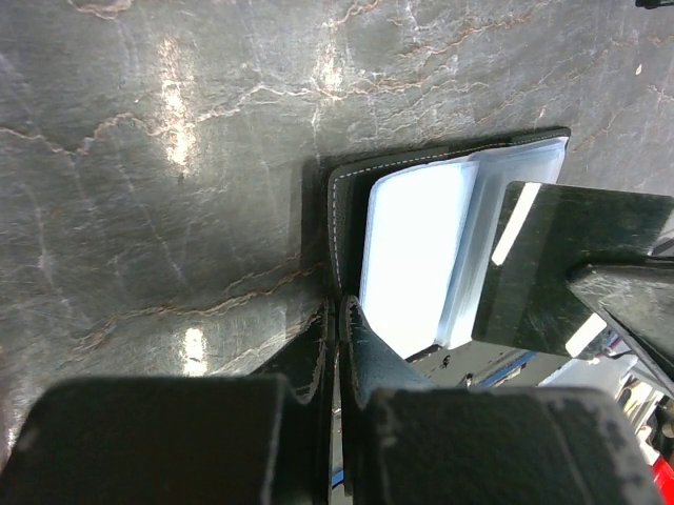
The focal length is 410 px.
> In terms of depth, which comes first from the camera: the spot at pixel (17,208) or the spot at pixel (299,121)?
spot at pixel (17,208)
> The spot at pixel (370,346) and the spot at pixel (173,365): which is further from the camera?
spot at pixel (173,365)
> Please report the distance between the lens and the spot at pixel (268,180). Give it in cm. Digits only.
11.9
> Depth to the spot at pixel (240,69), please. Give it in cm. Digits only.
10.1
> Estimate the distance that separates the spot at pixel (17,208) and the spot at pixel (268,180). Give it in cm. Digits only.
5.9
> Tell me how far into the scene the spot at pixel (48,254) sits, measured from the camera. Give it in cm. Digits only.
9.3
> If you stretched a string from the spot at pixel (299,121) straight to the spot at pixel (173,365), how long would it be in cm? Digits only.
8.3
